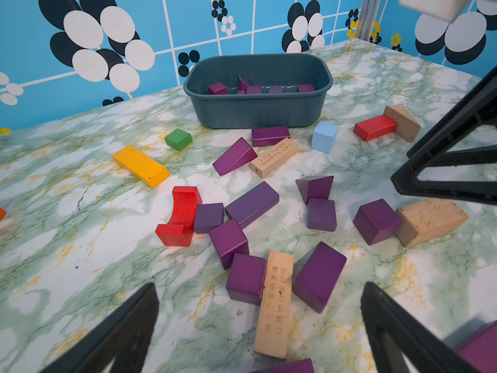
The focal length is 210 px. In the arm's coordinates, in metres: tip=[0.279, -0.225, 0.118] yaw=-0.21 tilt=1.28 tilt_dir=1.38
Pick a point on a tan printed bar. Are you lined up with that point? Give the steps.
Tan printed bar: at (273, 304)
Going straight down, the gripper lands at: (259, 340)
Offset right in the picture ~ 0.012 m
Offset up in the picture ~ 0.023 m
Picture right, in the arm's axes = (cos(yaw), sin(yaw)) = (cos(-0.21), sin(-0.21)) = (0.978, -0.208)
Picture up, in the arm's axes = (-sin(yaw), cos(yaw)) = (0.208, 0.978)
Move = offset right * picture right + offset up * picture up = 0.012 * (0.978, -0.208) + 0.023 * (0.208, 0.978) = (0.017, 0.020) m
Target = tip + move = (0.279, -0.225) + (0.017, 0.020) = (0.296, -0.205) m
Length of the move = sqrt(0.017**2 + 0.020**2) = 0.026 m
Lined up (within 0.02 m)? 0.026 >= 0.02, so no
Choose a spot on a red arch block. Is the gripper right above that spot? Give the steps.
Red arch block: at (182, 212)
Going straight down, the gripper lands at: (259, 340)
Offset right in the picture ~ -0.089 m
Offset up in the picture ~ 0.115 m
Picture right, in the arm's axes = (cos(yaw), sin(yaw)) = (cos(-0.21), sin(-0.21)) = (0.978, -0.208)
Picture up, in the arm's axes = (-sin(yaw), cos(yaw)) = (0.208, 0.978)
Move = offset right * picture right + offset up * picture up = -0.089 * (0.978, -0.208) + 0.115 * (0.208, 0.978) = (-0.063, 0.131) m
Target = tip + move = (0.279, -0.225) + (-0.063, 0.131) = (0.216, -0.094) m
Length of the move = sqrt((-0.063)**2 + 0.131**2) = 0.145 m
Lined up (within 0.02 m)? 0.145 >= 0.02, so no
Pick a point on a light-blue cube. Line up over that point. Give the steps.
Light-blue cube: at (324, 136)
Going straight down, the gripper lands at: (259, 340)
Offset right in the picture ~ 0.098 m
Offset up in the picture ~ 0.222 m
Picture right, in the arm's axes = (cos(yaw), sin(yaw)) = (cos(-0.21), sin(-0.21)) = (0.978, -0.208)
Picture up, in the arm's axes = (-sin(yaw), cos(yaw)) = (0.208, 0.978)
Move = offset right * picture right + offset up * picture up = 0.098 * (0.978, -0.208) + 0.222 * (0.208, 0.978) = (0.142, 0.197) m
Target = tip + move = (0.279, -0.225) + (0.142, 0.197) = (0.421, -0.028) m
Length of the move = sqrt(0.142**2 + 0.197**2) = 0.243 m
Lined up before moving (within 0.02 m)? 0.243 >= 0.02, so no
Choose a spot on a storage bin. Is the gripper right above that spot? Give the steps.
Storage bin: at (256, 110)
Going straight down, the gripper lands at: (259, 340)
Offset right in the picture ~ 0.000 m
Offset up in the picture ~ 0.268 m
Picture right, in the arm's axes = (cos(yaw), sin(yaw)) = (cos(-0.21), sin(-0.21)) = (0.978, -0.208)
Picture up, in the arm's axes = (-sin(yaw), cos(yaw)) = (0.208, 0.978)
Move = offset right * picture right + offset up * picture up = 0.000 * (0.978, -0.208) + 0.268 * (0.208, 0.978) = (0.056, 0.262) m
Target = tip + move = (0.279, -0.225) + (0.056, 0.262) = (0.335, 0.037) m
Length of the move = sqrt(0.056**2 + 0.262**2) = 0.268 m
Lined up (within 0.02 m)? 0.268 >= 0.02, so no
